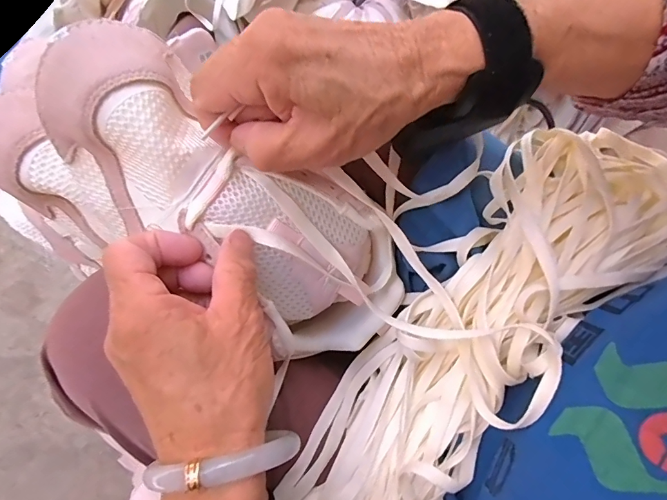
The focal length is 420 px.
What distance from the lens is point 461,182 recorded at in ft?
0.895

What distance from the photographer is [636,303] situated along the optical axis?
233 mm

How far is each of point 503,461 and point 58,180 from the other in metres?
0.292

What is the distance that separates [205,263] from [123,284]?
0.162ft

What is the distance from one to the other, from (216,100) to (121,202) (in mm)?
87

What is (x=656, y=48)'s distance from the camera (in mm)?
179

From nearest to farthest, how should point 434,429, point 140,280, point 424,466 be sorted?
1. point 140,280
2. point 424,466
3. point 434,429

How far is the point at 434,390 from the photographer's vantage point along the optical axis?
0.899 feet

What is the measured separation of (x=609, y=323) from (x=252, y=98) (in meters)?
0.225

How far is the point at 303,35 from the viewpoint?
176 millimetres

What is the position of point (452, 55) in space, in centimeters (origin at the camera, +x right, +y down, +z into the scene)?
(5.1, -8.3, 17.8)

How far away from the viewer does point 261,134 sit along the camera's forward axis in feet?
0.639

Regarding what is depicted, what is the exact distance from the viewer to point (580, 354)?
0.232 meters

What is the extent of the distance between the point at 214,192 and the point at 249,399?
108 millimetres

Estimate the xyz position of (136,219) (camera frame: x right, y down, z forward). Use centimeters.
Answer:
(-11.1, -1.7, 23.6)

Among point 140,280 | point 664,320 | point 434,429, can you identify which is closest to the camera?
point 140,280

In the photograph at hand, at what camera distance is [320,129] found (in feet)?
0.609

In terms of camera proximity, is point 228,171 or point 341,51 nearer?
point 341,51

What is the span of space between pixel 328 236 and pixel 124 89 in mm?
129

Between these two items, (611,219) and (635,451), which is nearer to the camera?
(635,451)

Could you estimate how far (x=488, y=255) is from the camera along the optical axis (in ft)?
0.868

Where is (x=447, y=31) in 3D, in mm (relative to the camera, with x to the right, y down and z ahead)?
(49, -95, 181)

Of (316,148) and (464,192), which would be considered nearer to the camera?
(316,148)
